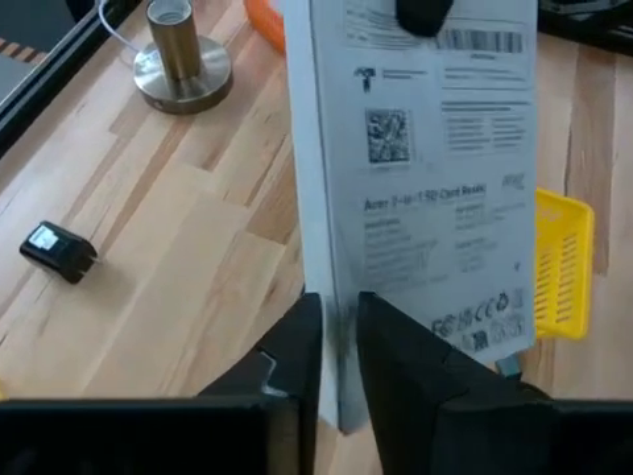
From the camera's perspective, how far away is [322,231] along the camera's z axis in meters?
0.107

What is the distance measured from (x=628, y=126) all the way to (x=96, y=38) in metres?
0.588

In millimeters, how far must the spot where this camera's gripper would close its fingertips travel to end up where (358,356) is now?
11

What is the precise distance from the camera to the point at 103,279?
340 millimetres

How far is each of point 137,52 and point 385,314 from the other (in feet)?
1.569

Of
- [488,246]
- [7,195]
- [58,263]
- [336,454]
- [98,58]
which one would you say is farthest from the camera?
[98,58]

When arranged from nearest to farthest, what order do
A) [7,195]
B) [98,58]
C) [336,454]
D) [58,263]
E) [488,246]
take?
[488,246]
[336,454]
[58,263]
[7,195]
[98,58]

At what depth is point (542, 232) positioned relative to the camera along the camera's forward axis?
14.42 inches

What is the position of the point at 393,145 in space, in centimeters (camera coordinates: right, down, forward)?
(2.1, -2.5, 11.6)

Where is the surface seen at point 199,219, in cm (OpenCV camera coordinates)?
(-10.3, -1.6, 37.3)

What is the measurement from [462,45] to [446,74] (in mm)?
11

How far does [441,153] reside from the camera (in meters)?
0.125

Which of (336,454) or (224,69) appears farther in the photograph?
(224,69)

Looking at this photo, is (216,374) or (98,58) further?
(98,58)

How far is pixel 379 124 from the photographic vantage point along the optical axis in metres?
0.114

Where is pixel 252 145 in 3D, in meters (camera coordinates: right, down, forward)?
(-0.063, -0.089, 0.416)

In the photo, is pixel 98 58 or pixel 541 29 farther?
pixel 541 29

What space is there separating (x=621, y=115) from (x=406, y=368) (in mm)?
544

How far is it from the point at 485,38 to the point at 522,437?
12.6 cm

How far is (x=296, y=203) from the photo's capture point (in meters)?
0.389

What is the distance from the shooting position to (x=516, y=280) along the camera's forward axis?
0.145 m

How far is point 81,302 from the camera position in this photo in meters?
0.329

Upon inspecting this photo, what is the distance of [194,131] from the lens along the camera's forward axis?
16.46 inches

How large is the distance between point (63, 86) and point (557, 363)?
52.6 centimetres

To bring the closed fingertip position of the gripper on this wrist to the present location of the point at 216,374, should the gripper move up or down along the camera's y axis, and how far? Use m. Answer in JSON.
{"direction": "down", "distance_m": 0.081}

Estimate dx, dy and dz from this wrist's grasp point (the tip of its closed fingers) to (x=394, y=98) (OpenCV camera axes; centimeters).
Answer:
(1.3, -5.8, 0.6)

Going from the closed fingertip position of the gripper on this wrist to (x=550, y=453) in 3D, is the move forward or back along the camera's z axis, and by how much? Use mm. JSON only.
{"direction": "back", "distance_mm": 73}
